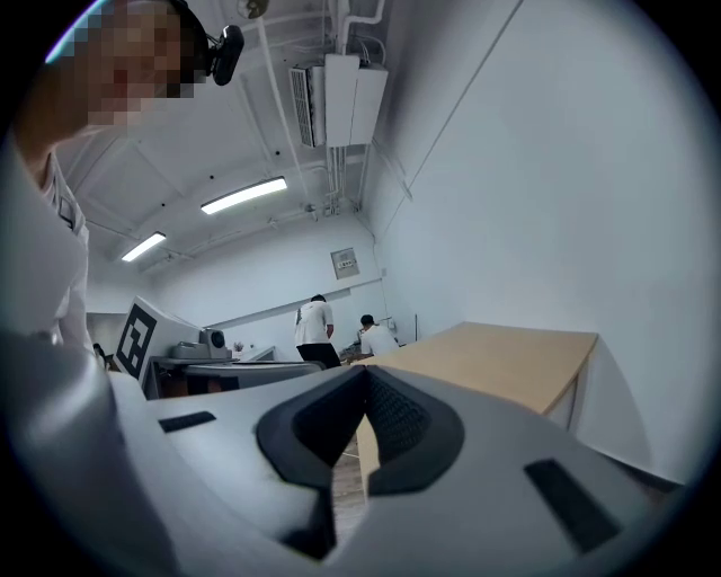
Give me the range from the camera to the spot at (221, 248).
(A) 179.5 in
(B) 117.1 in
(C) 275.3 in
B
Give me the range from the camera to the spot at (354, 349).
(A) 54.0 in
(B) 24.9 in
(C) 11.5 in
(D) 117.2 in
D
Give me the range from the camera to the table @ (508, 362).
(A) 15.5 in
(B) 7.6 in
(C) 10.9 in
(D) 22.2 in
D
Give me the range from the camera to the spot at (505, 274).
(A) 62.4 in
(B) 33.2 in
B
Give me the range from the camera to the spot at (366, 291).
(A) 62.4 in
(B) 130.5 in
B
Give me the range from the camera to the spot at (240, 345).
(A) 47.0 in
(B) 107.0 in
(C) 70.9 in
B
